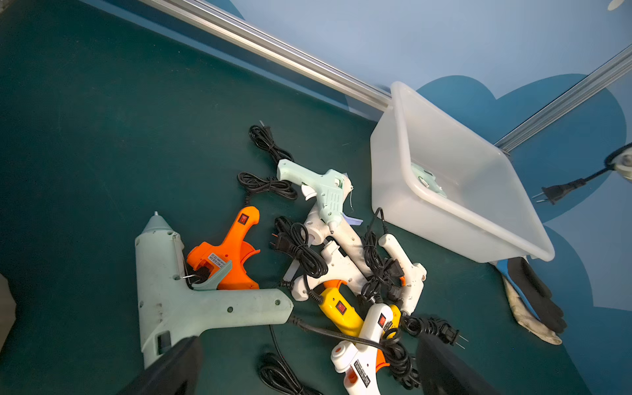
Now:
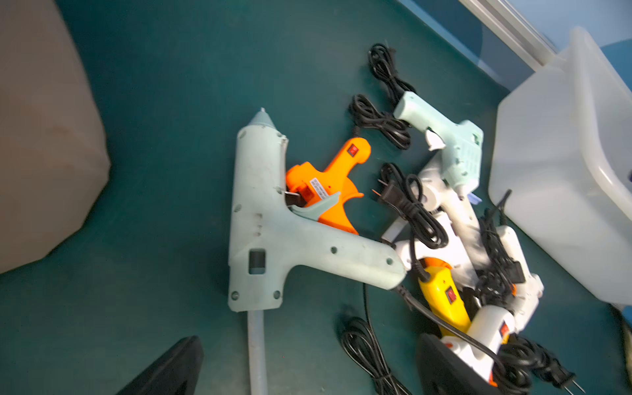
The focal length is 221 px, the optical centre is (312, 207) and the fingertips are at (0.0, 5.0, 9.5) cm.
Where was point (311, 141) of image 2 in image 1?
[210, 218]
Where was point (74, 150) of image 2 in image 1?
out of view
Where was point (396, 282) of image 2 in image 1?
[286, 316]
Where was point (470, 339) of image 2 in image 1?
[353, 338]
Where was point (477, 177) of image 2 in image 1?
[340, 213]
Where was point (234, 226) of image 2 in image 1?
[141, 319]
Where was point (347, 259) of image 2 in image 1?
[242, 312]
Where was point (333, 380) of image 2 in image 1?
out of view
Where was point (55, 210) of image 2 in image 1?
out of view
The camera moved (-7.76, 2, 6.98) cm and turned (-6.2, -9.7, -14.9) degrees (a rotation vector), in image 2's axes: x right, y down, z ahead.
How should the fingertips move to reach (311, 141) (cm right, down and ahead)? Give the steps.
Same point in image 1: (210, 218)
Lens distortion: small
With the camera's turn undone = (210, 218) rotated by (6.2, 9.7, 14.9) degrees = (255, 174)
Shift in x = 255 − 311 = -56 px
Pixels from centre = 255 − 312 = -57 px
Depth = (focal length × move right − pixels from centre × move ahead) ÷ shift = (221 × (-7.76) − (-57) × 6.98) ÷ (-56) = (-1714.96 − (-397.86)) ÷ (-56) = -1317.1 ÷ (-56) = 23.5 cm
Right of the camera ≈ -0.1 cm
Down from the camera ≈ -6.6 cm
Offset = (right, down, depth) − fingertips = (-0.1, -6.6, 23.5) − (0.0, 5.0, 9.5) = (-0.1, -11.6, 14.0) cm
Between the fingers? no
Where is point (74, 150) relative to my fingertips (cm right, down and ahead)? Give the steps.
Same point in image 1: out of view, so can't triangulate
Depth by eye ≈ 11.3 cm
Right of the camera = (x − centre x) × depth ÷ focal length = (74 − 312) × 11.3 ÷ 221 = -12.2 cm
Down from the camera = (y − centre y) × depth ÷ focal length = (150 − 207) × 11.3 ÷ 221 = -2.9 cm
Offset = (right, down, depth) − fingertips = (-12.2, -2.9, 11.3) − (0.0, 5.0, 9.5) = (-12.2, -7.9, 1.8) cm
Between the fingers? no
